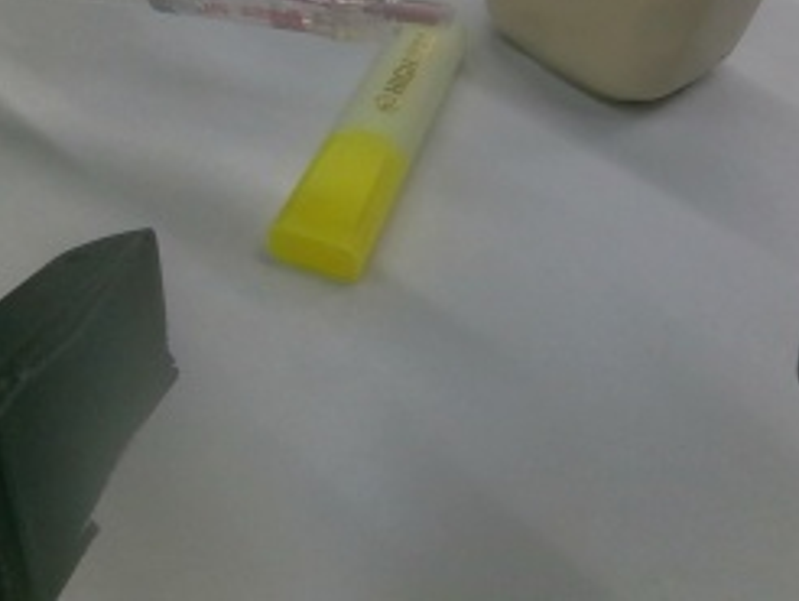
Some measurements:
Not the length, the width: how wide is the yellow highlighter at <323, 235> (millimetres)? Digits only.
22
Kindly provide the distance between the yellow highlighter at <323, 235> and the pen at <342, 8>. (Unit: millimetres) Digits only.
51
